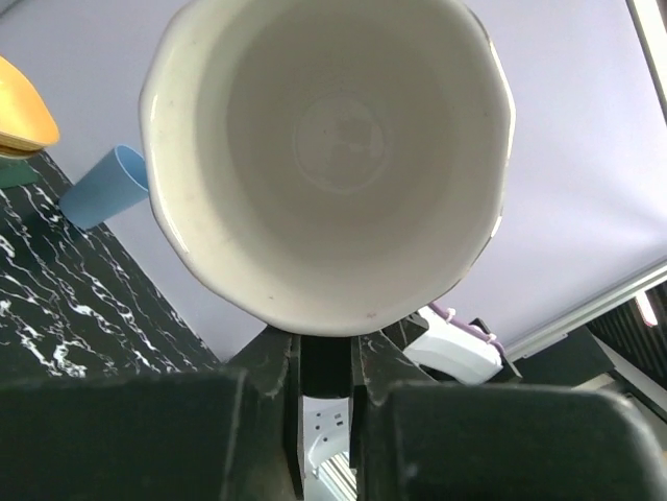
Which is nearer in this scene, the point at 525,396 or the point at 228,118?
the point at 525,396

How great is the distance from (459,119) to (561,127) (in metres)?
0.755

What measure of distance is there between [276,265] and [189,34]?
56 mm

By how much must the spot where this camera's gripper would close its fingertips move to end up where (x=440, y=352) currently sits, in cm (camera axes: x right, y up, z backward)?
(11.3, -8.4, -28.0)

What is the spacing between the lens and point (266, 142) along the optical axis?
114mm

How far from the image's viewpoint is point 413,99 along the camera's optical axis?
103 mm

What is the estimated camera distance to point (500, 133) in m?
0.089

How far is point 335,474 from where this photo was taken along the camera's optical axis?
36.69 inches

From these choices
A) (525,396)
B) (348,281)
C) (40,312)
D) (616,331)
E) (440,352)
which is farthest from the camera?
(616,331)

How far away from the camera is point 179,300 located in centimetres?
76.6

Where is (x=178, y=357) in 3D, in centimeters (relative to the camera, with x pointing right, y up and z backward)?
(-25.9, -17.1, -67.1)

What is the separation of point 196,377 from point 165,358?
669mm

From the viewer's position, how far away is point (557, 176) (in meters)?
0.749

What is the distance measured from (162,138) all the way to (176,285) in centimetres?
73.4

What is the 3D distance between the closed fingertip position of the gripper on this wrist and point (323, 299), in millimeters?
46

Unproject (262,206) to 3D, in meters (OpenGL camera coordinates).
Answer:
(-0.021, 0.014, -0.115)

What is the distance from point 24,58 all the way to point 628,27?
1013mm

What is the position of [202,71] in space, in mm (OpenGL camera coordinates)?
(-29, 40, -88)

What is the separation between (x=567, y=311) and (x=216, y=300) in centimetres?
71.6

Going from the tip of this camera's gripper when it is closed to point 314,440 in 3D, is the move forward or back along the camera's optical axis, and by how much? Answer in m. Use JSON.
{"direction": "forward", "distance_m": 0.369}

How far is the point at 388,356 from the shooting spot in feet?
0.295

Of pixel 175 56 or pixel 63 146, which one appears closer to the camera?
pixel 175 56

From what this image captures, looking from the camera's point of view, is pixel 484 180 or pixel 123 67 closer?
pixel 484 180

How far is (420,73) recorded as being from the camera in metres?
0.096

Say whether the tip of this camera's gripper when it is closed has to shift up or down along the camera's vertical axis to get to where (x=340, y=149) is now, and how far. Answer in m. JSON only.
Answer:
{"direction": "up", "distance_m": 0.050}

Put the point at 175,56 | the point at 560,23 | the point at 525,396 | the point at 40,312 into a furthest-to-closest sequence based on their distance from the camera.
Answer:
1. the point at 560,23
2. the point at 40,312
3. the point at 175,56
4. the point at 525,396

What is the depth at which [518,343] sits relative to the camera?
0.835 m
